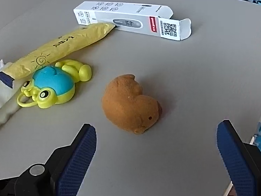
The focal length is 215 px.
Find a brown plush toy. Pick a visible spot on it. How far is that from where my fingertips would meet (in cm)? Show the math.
Where the fingertips would meet: at (158, 131), depth ≈ 12.9 cm
Brown plush toy: at (130, 104), depth ≈ 14.8 cm
Forward = object depth − fingertip depth = 14.8 − 12.9 = 1.9 cm
Right of the fingertips ≈ -2.0 cm
Down from the fingertips ≈ -1.4 cm
Total distance = √(forward² + right² + down²) = √(1.9² + (-2.0)² + (-1.4)²) = 3.1 cm
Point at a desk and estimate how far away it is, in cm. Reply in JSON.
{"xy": [226, 53], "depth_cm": 21.1}
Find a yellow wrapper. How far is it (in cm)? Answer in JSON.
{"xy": [65, 46], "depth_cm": 20.8}
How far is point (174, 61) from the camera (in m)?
0.214
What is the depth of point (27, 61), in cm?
18.2
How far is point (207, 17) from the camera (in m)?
0.265
